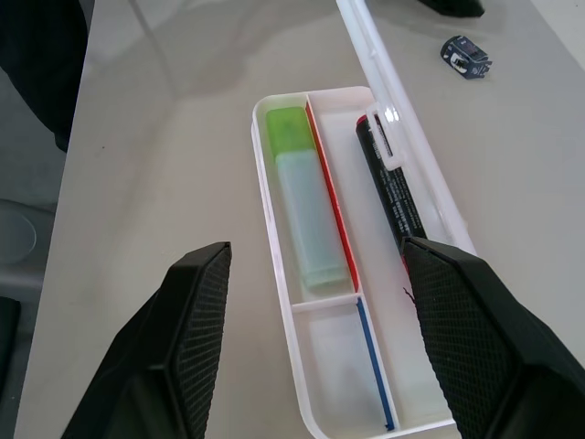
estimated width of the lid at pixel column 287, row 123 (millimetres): 28
